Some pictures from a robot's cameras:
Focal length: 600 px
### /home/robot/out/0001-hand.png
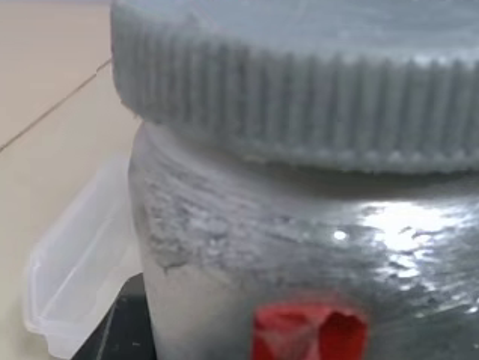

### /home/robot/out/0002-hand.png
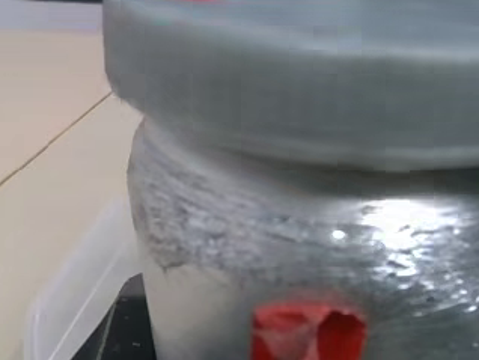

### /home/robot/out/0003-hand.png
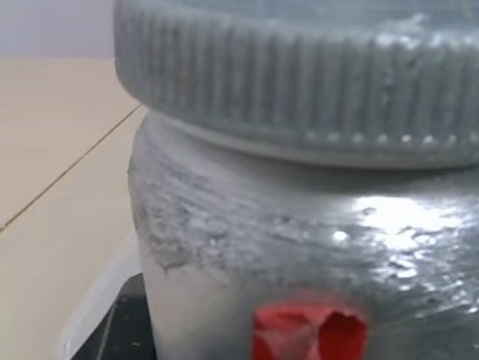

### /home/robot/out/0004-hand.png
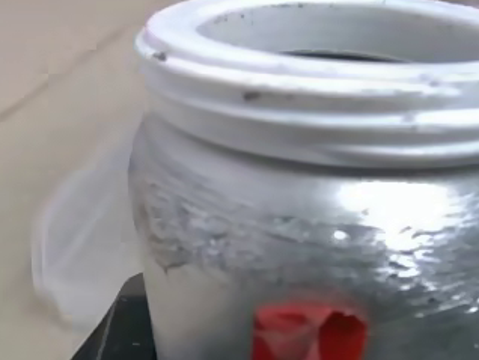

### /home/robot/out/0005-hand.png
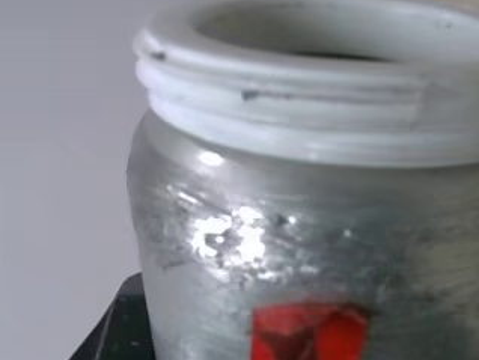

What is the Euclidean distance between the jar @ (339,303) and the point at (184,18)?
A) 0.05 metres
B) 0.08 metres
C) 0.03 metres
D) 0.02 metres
C
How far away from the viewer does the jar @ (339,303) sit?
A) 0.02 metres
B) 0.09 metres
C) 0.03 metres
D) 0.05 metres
D
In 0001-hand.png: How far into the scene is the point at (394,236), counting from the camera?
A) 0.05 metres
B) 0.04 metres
A
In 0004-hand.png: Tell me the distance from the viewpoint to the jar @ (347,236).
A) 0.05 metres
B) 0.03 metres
A
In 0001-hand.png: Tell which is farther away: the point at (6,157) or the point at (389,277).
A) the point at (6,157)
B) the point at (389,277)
A
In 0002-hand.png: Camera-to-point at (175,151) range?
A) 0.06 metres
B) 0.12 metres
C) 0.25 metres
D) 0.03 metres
A
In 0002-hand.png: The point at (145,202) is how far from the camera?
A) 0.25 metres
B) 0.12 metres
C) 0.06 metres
C
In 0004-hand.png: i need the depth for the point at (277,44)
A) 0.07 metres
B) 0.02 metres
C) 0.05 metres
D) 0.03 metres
A
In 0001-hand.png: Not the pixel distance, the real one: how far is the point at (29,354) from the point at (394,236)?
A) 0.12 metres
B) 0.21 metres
B
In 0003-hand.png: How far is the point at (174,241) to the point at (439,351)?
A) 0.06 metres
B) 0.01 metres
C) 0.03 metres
C
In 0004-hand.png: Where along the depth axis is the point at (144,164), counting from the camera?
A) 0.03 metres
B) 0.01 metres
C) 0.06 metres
C
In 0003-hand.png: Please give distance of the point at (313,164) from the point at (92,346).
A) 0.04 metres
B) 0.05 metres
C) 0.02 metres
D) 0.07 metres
A
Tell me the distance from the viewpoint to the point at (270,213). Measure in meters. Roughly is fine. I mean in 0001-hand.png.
0.05 metres.
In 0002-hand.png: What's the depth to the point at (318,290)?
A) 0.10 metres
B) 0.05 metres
B
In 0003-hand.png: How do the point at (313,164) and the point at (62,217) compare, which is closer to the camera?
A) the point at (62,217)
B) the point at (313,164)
B
